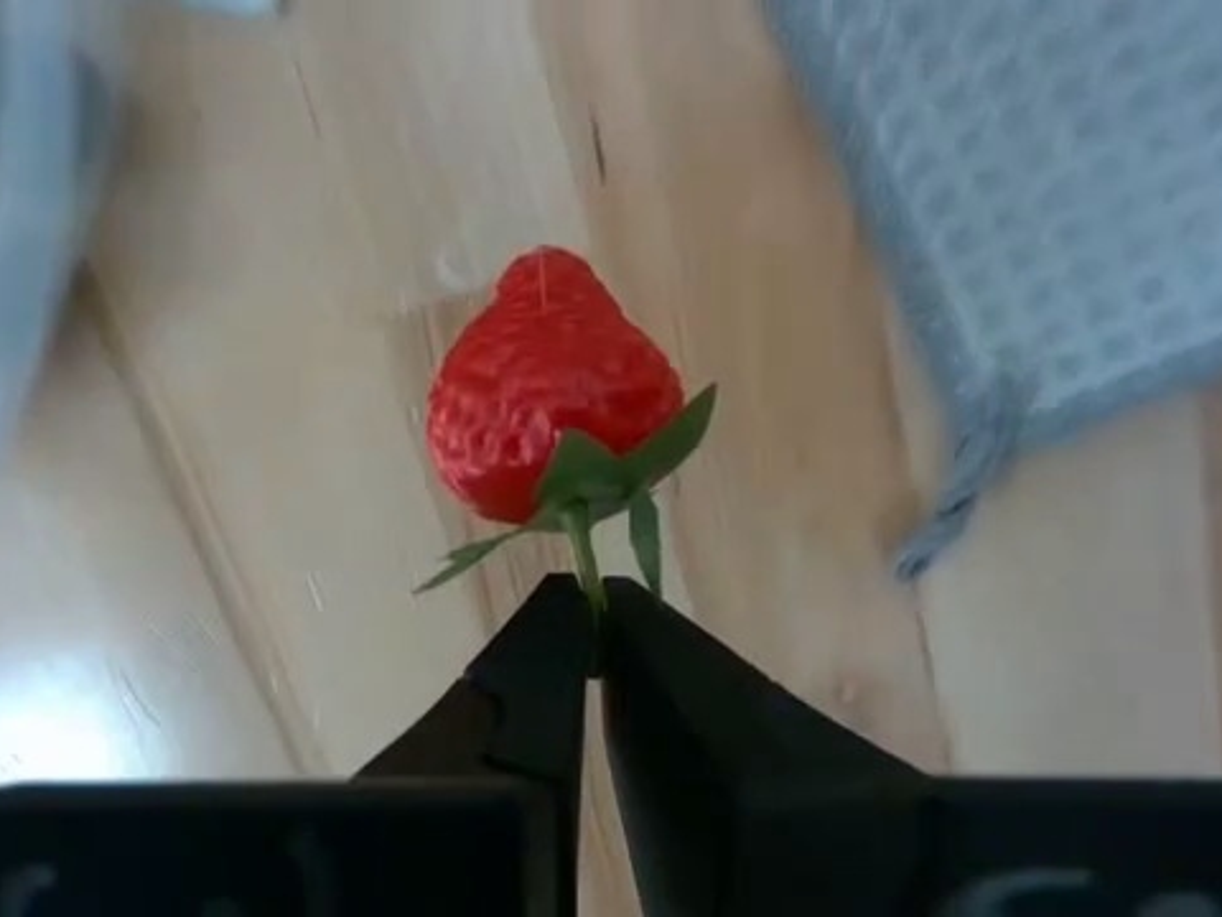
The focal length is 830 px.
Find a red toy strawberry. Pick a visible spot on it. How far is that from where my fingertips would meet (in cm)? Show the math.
Where the fingertips would meet: pixel (589, 612), depth: about 11.0 cm
Red toy strawberry: pixel (566, 429), depth: about 9.0 cm
Ahead = object depth - fingertip depth = 9.0 - 11.0 = -2.0 cm
Right of the fingertips: about -0.4 cm
Down from the fingertips: about -2.3 cm
Straight-line distance = sqrt(ahead^2 + right^2 + down^2) = sqrt((-2.0)^2 + (-0.4)^2 + (-2.3)^2) = 3.1 cm
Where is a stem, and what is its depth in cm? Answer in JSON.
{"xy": [576, 520], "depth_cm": 9.2}
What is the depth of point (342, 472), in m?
0.166
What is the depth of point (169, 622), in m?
0.186
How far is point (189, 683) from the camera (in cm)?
19.0
